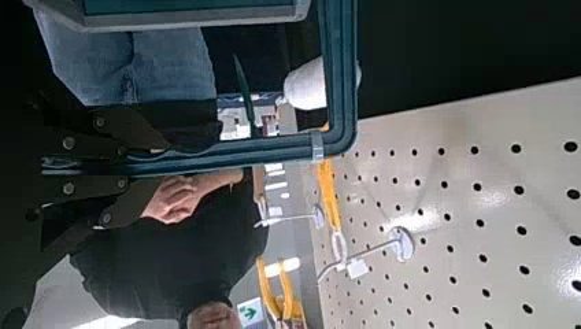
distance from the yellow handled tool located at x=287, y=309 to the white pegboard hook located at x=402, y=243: 22.0 cm
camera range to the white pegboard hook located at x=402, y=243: 30.6 cm
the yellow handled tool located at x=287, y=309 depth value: 43.6 cm
